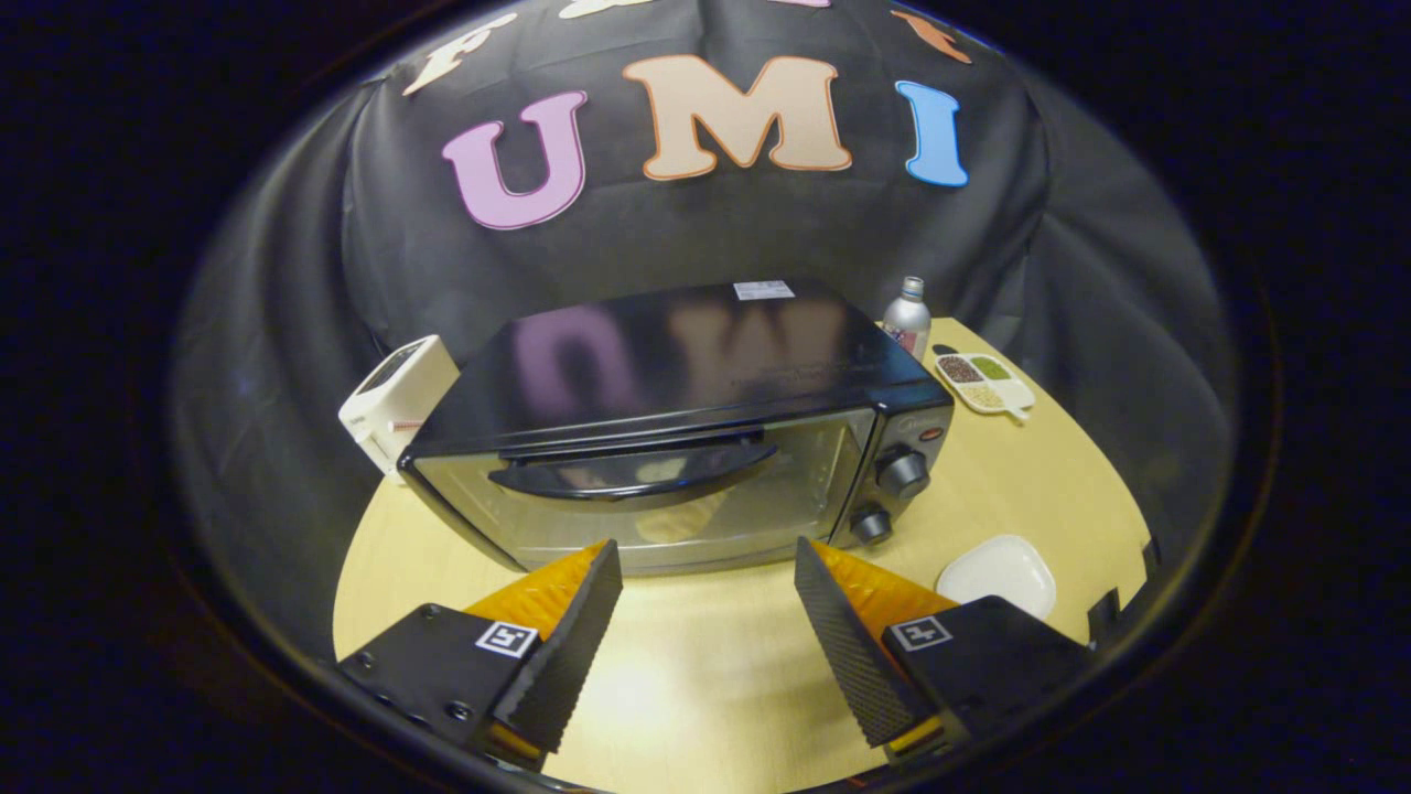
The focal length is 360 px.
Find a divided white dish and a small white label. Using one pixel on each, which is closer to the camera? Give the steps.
Divided white dish: pixel (984, 384), depth ~ 45.9 cm
Small white label: pixel (763, 290), depth ~ 30.2 cm
Comparison: 30.2 < 45.9
Answer: small white label
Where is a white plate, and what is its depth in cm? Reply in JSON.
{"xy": [998, 573], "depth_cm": 22.9}
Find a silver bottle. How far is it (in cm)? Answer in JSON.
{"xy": [907, 317], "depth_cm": 38.6}
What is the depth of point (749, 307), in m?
0.273
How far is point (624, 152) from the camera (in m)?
0.437
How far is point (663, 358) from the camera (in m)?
0.219
